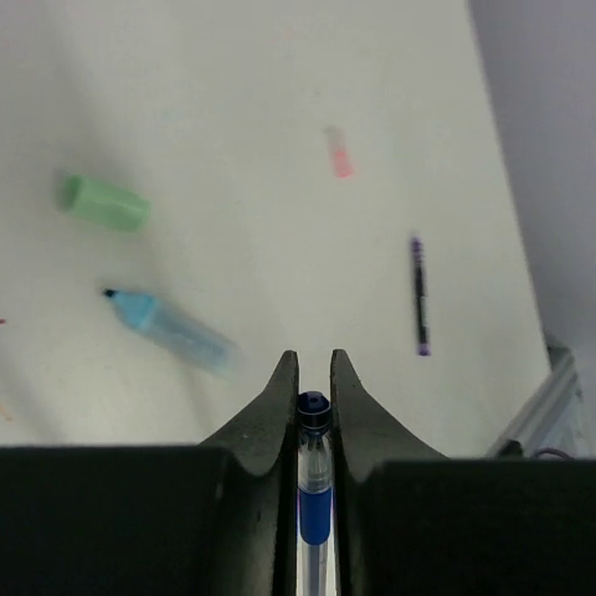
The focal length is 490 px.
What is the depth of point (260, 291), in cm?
35.4
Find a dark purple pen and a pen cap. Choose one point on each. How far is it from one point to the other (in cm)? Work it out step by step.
Dark purple pen: pixel (425, 350), depth ≈ 47.7 cm
Pen cap: pixel (96, 201), depth ≈ 26.2 cm
Offset across the image ≈ 24.7 cm
Depth offset = 47.7 − 26.2 = 21.5 cm
Total distance = √(offset across the image² + depth offset²) = √(24.7² + 21.5²) = 32.7 cm
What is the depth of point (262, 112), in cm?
36.0
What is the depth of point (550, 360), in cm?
71.1
